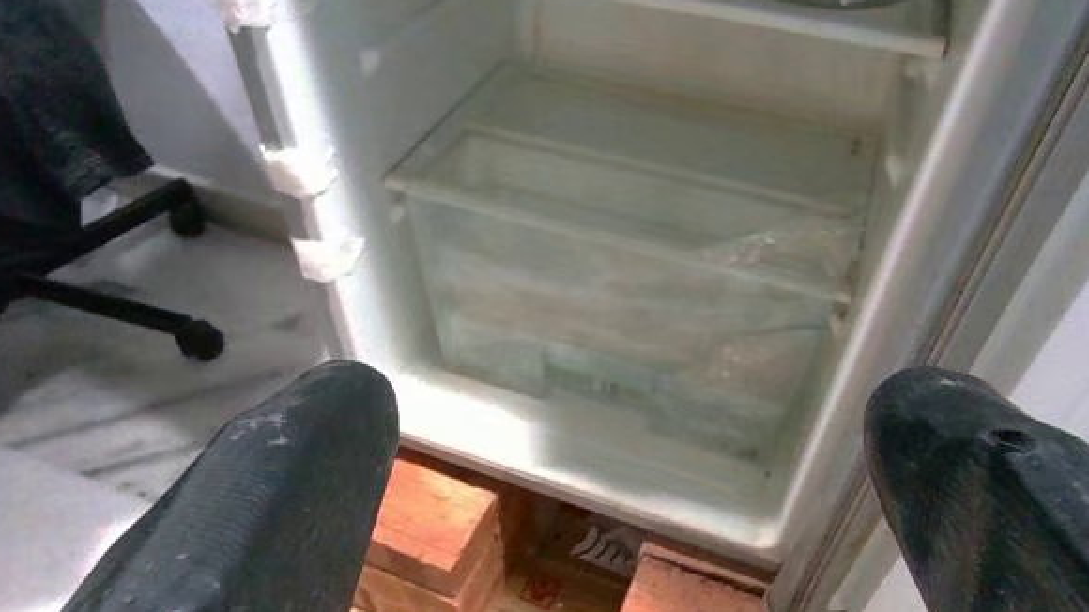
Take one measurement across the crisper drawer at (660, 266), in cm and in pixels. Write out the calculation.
True size ≈ 36.5 cm
Edge pixels: (389, 185), (830, 317)
Size in pixels = √((830 − 389)² + (317 − 185)²) = 460 px
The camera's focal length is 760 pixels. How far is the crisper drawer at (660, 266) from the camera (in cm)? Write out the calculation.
Distance from the camera = focal length × true size ÷ size in pixels = 760 × 36.5 ÷ 460 = 60.3 cm
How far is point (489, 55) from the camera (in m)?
0.719
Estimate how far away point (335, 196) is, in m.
0.562
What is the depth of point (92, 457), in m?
0.954
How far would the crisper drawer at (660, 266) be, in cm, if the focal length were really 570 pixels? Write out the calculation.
Distance from the camera = focal length × true size ÷ size in pixels = 570 × 36.5 ÷ 460 = 45.2 cm
